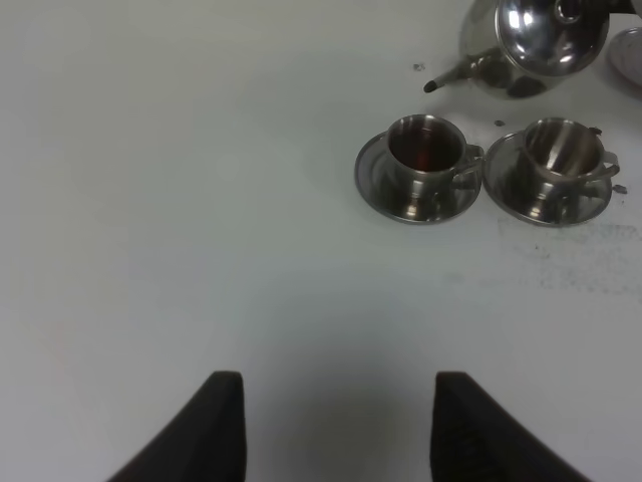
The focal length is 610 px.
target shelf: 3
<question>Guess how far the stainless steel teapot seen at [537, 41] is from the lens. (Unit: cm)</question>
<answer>37.4 centimeters</answer>
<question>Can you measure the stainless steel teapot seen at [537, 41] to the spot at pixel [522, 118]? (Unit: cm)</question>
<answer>12.5 centimeters</answer>
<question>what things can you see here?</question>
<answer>a teapot, two cups, saucers and gripper fingers</answer>
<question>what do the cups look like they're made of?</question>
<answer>they look like they're made of shiny metal, probably stainless steel.</answer>
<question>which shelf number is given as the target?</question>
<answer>the target shelf is number 3.</answer>
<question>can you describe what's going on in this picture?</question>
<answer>a shiny teapot and two small cups on saucers sit near the top right of a pale, mostly empty surface. part of another round item shows at the right edge. two dark gripper fingers poke in from the bottom, and they aren't holding anything.</answer>
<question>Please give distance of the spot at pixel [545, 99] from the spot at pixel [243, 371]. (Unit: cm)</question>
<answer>33.5 centimeters</answer>
